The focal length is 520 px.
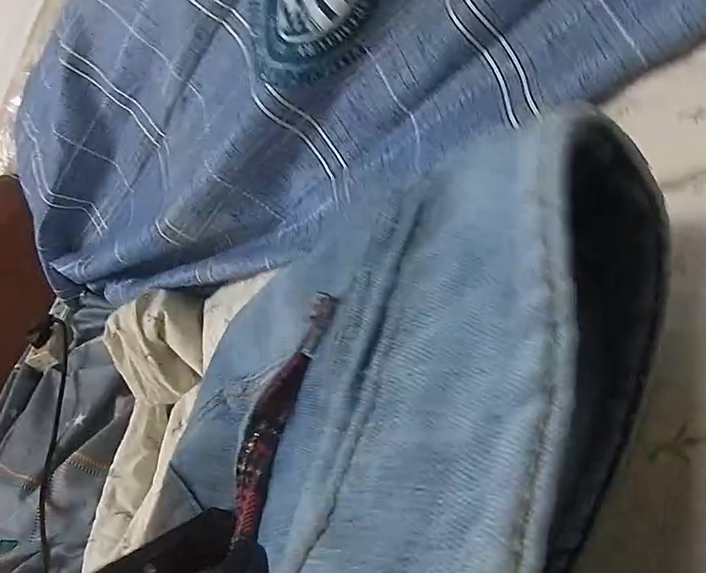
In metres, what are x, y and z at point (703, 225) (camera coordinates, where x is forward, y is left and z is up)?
(0.163, -0.129, 0.031)

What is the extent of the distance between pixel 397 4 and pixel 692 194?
0.799 ft

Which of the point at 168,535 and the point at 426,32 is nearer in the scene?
the point at 168,535

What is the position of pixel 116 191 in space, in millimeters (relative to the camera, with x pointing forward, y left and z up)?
(565, 275, 124)

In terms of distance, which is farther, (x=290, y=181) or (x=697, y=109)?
(x=290, y=181)

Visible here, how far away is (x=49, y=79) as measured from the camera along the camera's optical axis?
524 mm

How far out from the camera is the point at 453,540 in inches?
2.72

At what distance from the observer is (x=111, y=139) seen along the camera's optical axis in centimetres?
53.4

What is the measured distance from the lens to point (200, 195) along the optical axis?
43.2 centimetres

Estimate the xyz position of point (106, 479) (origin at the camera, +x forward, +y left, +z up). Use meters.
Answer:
(0.442, 0.245, -0.177)

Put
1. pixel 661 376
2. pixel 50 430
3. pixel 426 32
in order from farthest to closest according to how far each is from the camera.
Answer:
pixel 50 430 > pixel 426 32 > pixel 661 376

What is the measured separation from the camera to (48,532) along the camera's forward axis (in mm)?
399

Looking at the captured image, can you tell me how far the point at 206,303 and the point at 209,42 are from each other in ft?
0.826

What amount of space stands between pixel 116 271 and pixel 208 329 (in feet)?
0.523

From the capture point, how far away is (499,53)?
31.0 cm

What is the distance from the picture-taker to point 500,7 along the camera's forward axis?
29.3 centimetres

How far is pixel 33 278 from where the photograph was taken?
3.063 ft

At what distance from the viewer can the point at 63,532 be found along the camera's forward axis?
1.318ft

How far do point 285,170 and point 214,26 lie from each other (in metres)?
0.154

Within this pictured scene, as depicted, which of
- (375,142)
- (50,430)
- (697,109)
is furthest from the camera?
(50,430)

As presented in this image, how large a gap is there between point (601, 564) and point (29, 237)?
3.796 feet

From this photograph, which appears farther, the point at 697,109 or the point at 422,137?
the point at 422,137

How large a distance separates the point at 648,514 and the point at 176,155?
0.482m
